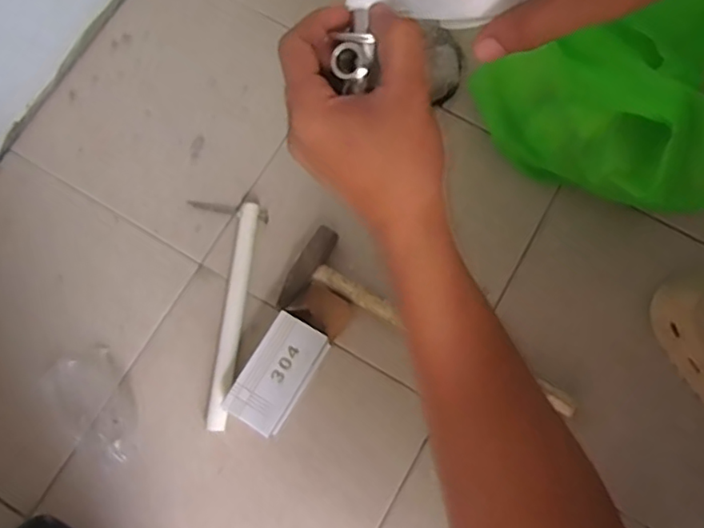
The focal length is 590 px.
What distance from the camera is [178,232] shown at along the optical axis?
65.1 cm

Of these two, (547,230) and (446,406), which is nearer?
(446,406)

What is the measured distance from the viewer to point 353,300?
614 millimetres

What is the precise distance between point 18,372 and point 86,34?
399 millimetres

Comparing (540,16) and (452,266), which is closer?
(540,16)

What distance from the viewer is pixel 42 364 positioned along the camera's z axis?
60.0 cm

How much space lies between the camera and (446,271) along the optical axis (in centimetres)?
32.4

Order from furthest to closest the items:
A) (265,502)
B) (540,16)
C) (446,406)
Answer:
1. (265,502)
2. (446,406)
3. (540,16)

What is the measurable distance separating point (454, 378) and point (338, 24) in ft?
0.69

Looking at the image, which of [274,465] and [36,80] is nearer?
[274,465]

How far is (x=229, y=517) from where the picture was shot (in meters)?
0.58

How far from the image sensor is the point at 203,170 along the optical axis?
2.195 feet

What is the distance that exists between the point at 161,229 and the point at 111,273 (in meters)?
0.07

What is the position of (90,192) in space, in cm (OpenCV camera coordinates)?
(-29.3, -8.0, 65.9)

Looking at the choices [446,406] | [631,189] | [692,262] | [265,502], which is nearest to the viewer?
[446,406]

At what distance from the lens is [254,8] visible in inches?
28.43

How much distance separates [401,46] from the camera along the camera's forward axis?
0.31m

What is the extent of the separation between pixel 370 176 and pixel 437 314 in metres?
0.08

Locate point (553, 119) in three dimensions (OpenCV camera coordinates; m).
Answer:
(0.202, -0.145, 0.592)

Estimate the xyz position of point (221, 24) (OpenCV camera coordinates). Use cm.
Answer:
(-15.9, -29.1, 71.7)

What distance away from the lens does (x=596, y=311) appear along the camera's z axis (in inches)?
24.90

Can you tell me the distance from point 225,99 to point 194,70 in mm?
53

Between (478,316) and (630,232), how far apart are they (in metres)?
0.41
